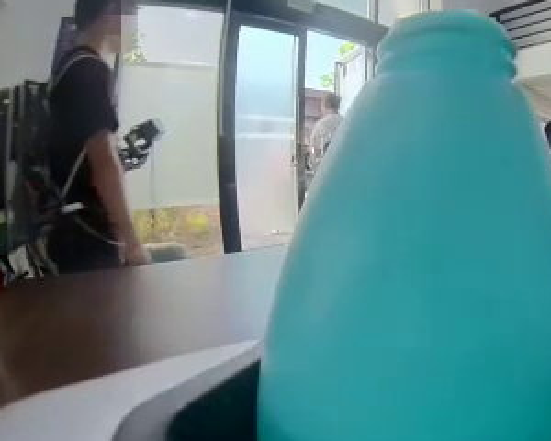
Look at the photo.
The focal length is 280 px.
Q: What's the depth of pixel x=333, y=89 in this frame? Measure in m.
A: The z-distance from the camera to pixel x=333, y=89 is 2.885 m.
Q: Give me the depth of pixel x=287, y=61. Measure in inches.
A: Looking through the camera, pixel x=287, y=61 is about 100.6 in away.
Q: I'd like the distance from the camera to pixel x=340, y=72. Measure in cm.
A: From the viewpoint of this photo, pixel x=340, y=72 is 289.0 cm away.
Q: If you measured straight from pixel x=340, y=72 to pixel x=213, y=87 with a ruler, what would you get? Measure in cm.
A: The direct distance between pixel x=340, y=72 and pixel x=213, y=87 works out to 141.5 cm.
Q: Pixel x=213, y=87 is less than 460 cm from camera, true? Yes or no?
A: yes
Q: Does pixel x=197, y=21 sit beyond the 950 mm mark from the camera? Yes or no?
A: yes
